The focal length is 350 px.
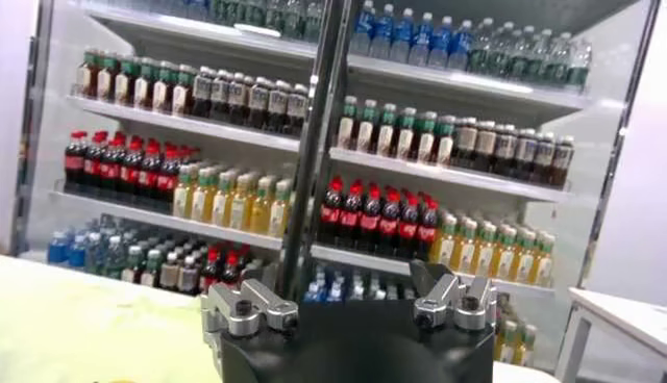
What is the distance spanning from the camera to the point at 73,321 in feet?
1.415

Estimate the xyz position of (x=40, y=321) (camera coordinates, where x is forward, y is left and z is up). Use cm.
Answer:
(42.0, 36.4, -15.4)

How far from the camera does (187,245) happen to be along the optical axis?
1418 mm

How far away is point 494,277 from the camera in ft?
4.099

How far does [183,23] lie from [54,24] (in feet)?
1.415

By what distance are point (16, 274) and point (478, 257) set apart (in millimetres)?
1241

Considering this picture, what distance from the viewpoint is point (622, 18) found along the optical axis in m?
1.146

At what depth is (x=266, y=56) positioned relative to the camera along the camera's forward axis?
1.353 metres

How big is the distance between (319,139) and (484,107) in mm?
765

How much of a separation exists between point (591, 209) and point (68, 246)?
187.8 cm

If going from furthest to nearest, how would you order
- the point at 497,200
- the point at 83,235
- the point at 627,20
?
1. the point at 497,200
2. the point at 83,235
3. the point at 627,20

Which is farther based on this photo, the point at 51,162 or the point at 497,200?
the point at 497,200

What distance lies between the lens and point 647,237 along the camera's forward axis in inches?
71.11

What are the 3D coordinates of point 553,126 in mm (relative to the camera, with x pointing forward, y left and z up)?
(1428, -902, 288)

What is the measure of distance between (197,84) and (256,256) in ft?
2.333

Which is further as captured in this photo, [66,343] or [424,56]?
[424,56]

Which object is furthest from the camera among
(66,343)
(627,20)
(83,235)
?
(83,235)

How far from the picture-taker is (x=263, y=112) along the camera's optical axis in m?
1.274

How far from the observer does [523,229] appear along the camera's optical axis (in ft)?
4.189

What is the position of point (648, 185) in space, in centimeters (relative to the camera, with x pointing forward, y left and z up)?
(177.1, -161.0, 5.0)

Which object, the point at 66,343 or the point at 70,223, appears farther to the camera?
the point at 70,223

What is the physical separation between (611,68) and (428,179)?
2.427 feet

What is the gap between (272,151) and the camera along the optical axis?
1.546m
